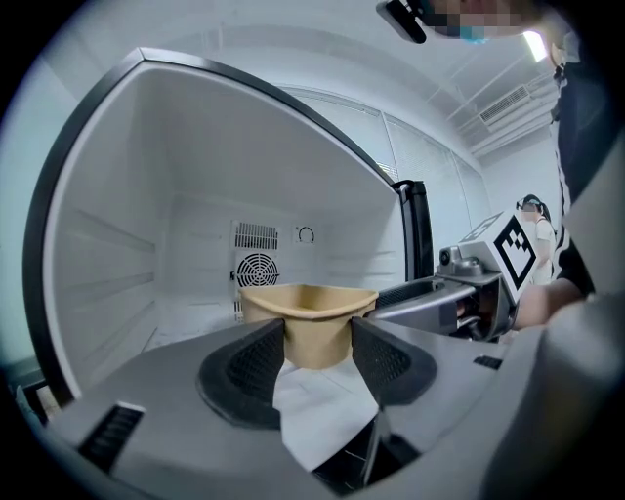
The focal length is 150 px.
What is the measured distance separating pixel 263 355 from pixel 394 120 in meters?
1.75

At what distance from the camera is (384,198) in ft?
0.83

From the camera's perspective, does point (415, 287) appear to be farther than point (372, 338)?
Yes

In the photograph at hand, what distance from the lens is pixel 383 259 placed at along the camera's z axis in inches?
10.59

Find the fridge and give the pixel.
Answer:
[186, 165]

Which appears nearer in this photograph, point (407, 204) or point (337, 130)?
point (337, 130)

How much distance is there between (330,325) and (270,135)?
172mm

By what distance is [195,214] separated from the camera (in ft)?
0.69

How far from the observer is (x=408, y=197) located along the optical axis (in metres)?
0.25

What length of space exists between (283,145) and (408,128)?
1710mm

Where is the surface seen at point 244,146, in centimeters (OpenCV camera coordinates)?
(-7.3, -10.6, 12.5)

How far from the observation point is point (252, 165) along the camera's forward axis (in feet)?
0.51

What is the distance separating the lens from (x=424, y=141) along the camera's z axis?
1.10 m

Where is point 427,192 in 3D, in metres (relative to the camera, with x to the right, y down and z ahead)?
(0.909, -0.462, 0.988)

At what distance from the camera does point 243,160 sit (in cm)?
14.4

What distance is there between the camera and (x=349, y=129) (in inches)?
34.14

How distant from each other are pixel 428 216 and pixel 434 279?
0.15m

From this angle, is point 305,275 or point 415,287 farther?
point 305,275

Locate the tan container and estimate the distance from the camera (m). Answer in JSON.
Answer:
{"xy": [307, 297], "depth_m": 0.184}
